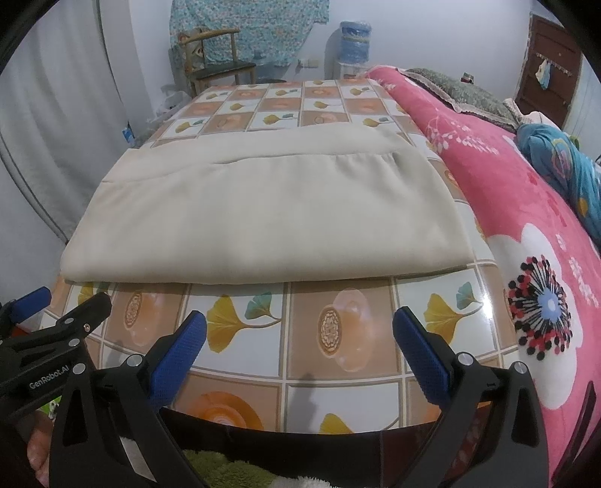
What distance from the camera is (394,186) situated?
0.235 m

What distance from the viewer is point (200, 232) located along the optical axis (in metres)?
0.196

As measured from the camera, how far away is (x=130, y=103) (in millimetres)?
1170

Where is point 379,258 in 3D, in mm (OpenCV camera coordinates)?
(69, 8, 188)

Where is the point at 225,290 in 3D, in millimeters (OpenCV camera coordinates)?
(-68, 39, 206)

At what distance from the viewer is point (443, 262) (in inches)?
7.44

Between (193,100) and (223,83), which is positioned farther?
(223,83)

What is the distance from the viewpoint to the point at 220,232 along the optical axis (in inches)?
7.66

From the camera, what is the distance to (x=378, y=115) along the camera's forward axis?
1.373 feet

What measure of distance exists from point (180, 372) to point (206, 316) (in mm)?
120

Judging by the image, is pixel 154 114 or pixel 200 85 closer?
pixel 200 85

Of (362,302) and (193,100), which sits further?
(193,100)

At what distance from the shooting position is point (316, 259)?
0.611 feet

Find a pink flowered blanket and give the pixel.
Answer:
(526, 210)

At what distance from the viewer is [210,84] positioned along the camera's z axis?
1.526 meters

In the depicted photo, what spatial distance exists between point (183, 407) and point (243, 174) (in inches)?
9.17

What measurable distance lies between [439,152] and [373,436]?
0.428m

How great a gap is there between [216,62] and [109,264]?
2099 millimetres
